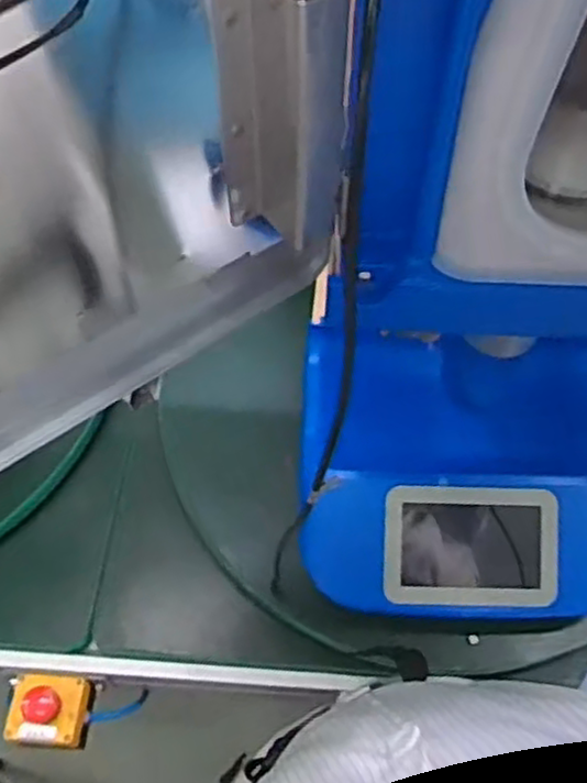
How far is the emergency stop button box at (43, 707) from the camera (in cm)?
90.1
